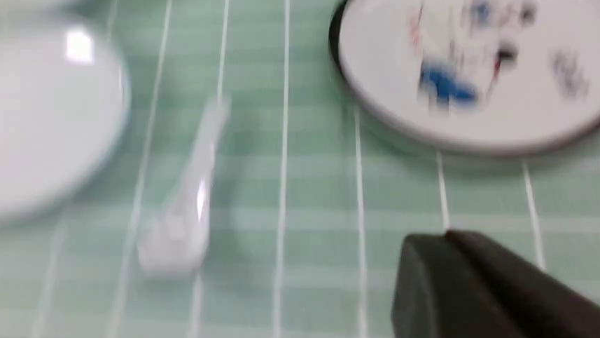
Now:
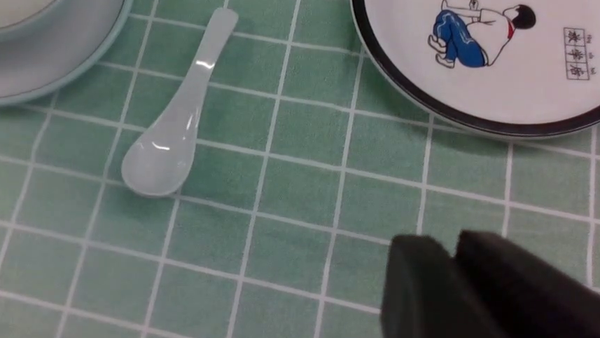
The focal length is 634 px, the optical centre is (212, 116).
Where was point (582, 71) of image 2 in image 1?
[577, 86]
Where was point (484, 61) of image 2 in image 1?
[477, 96]
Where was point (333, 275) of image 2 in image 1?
[372, 328]
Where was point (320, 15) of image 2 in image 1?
[310, 85]
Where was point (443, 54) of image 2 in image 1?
[435, 97]
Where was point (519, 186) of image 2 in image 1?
[544, 205]
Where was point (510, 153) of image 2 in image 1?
[526, 171]
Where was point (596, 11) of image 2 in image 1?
[573, 32]
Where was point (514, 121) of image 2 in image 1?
[523, 142]
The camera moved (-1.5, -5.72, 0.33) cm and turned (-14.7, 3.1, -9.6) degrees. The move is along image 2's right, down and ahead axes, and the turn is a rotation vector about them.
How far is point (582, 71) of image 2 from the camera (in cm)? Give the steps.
Same point in image 1: (577, 86)
Lens distortion: small
Without the rotation = (577, 86) rotated by (14.7, -3.1, 9.6) degrees = (557, -18)
Disparity in y = -18 - 71 = -89 px
Pixels from centre = -18 - 116 = -134 px
Depth = (focal length × move down - pixels from centre × move ahead) / disparity = (634 × (-5.72) - (-134) × 0.33) / (-89) = (-3626.48 - (-44.22)) / (-89) = -3582.26 / (-89) = 40.3 cm
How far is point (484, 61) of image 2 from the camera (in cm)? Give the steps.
Same point in image 1: (477, 96)
Lens distortion: small
Without the rotation = (477, 96) rotated by (14.7, -3.1, 9.6) degrees = (459, -26)
Disparity in y = -26 - 61 = -87 px
Pixels from centre = -26 - 116 = -142 px
Depth = (focal length × move down - pixels from centre × move ahead) / disparity = (634 × (-5.72) - (-142) × 0.33) / (-87) = (-3626.48 - (-46.86)) / (-87) = -3579.62 / (-87) = 41.1 cm
